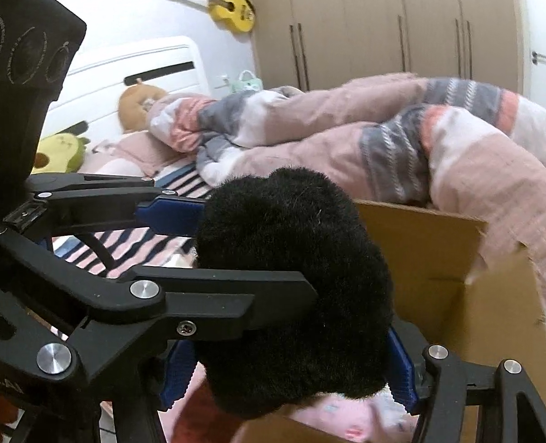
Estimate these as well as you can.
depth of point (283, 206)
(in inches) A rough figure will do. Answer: Somewhere near 4 inches.
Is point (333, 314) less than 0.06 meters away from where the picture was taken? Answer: No.
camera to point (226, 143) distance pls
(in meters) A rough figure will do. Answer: It's 0.83 meters away.
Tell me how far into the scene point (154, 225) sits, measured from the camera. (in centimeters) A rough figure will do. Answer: I'd estimate 12 centimeters.
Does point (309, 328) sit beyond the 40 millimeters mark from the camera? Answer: Yes.
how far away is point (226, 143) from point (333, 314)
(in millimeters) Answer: Estimated: 810 millimeters.
